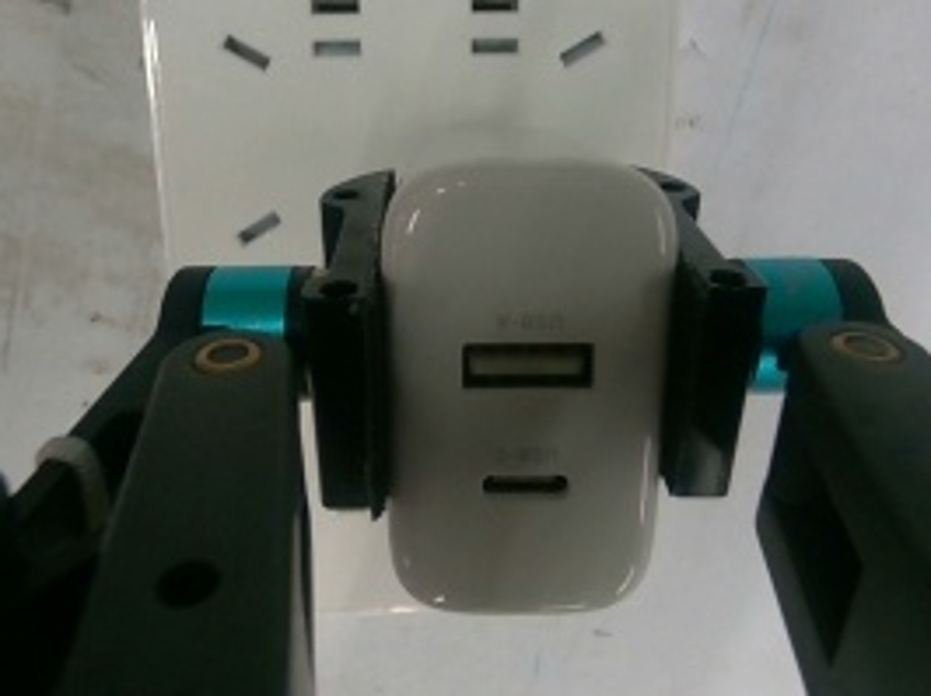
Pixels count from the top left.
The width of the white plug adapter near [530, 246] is 3.2 cm.
